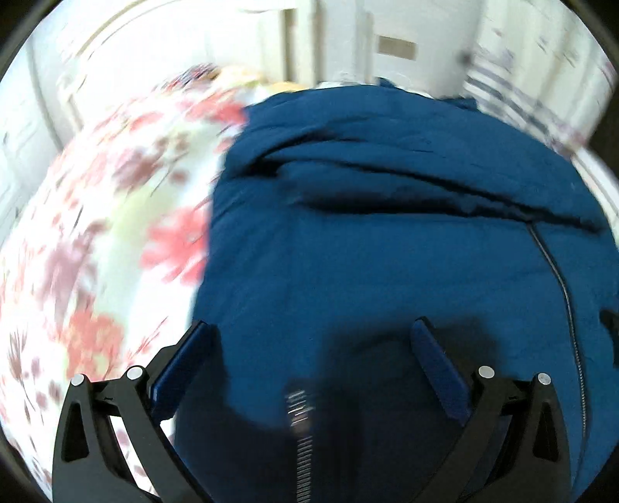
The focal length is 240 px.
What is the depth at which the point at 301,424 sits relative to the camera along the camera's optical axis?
8.2 centimetres

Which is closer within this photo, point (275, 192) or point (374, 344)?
point (374, 344)

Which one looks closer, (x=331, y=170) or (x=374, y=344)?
(x=374, y=344)

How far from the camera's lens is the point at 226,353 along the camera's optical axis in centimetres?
10.0

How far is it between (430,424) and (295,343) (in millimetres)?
74

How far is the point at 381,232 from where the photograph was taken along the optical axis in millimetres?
137

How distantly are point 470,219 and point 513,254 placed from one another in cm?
4.2

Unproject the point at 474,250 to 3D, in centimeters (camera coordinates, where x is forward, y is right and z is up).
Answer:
(12.6, 10.3, 0.4)

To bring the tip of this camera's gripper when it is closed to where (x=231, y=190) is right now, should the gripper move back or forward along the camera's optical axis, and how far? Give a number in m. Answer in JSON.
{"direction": "forward", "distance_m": 0.023}

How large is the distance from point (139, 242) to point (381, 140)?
18.6cm

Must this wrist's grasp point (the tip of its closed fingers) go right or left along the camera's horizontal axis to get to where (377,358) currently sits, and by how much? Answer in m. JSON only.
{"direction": "right", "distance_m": 0.029}

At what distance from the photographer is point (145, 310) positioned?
0.402 feet

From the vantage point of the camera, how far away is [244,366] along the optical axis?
97mm

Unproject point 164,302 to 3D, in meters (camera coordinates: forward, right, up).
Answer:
(0.128, -0.093, -0.029)

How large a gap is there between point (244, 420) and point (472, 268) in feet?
0.476

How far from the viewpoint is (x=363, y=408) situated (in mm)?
85

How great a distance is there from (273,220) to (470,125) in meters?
0.204

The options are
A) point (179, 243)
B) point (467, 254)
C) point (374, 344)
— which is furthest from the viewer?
point (179, 243)

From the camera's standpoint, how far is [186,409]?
0.084 metres

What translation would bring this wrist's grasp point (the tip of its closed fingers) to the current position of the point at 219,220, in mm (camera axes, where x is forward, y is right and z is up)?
(12, -58, 57)

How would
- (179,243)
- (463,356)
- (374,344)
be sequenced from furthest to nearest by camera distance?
1. (179,243)
2. (374,344)
3. (463,356)

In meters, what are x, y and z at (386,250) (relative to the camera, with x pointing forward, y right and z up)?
(0.130, 0.042, 0.003)

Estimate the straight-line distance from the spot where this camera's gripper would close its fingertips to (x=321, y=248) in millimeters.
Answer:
40

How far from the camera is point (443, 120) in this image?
16.2cm

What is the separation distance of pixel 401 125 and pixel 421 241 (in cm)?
8.9

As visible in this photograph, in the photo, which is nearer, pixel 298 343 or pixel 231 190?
pixel 298 343

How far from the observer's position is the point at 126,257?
0.134 m
